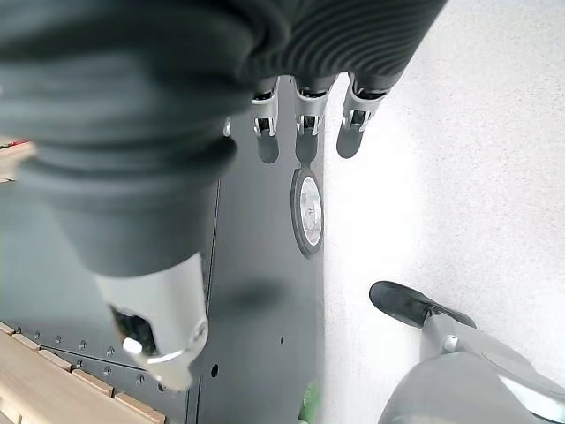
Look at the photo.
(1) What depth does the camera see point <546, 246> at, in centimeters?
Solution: 50.3 cm
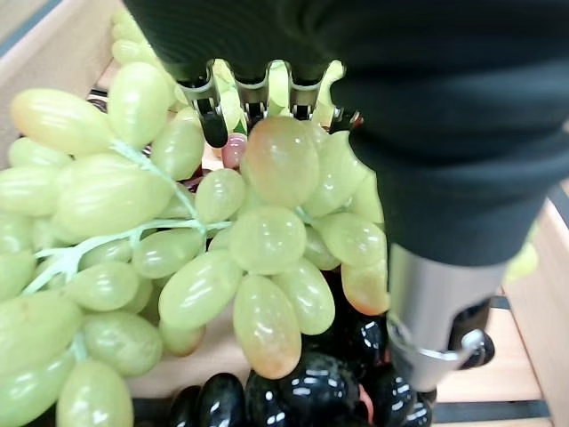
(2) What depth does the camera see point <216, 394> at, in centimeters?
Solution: 13.2 cm
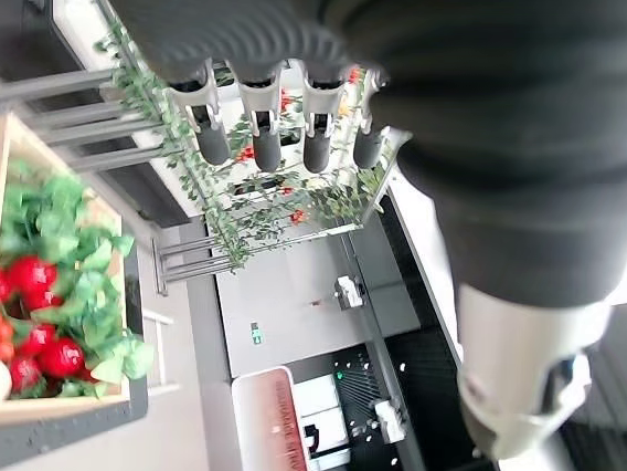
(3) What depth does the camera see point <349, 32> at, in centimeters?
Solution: 6.4 cm
